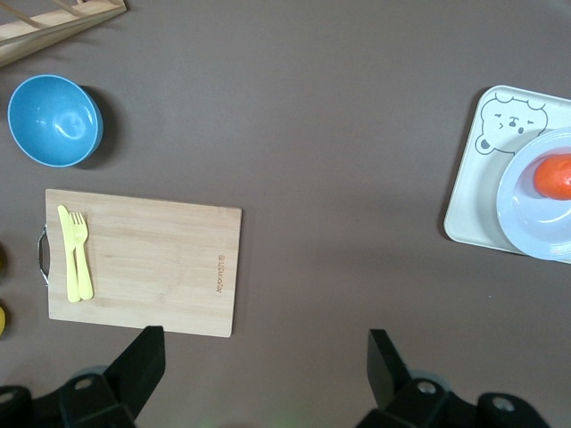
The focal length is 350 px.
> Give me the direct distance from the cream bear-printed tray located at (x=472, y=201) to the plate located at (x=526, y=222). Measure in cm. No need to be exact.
11
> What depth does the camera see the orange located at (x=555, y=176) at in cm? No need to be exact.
54
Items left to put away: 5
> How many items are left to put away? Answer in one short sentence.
There are 5 items left to put away.
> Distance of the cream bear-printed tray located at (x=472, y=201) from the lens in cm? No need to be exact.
60
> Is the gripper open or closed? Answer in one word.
Open
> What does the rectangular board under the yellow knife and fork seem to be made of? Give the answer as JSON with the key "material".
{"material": "wood"}
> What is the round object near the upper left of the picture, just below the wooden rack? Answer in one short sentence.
It is a blue bowl.
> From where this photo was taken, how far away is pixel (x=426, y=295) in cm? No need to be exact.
63
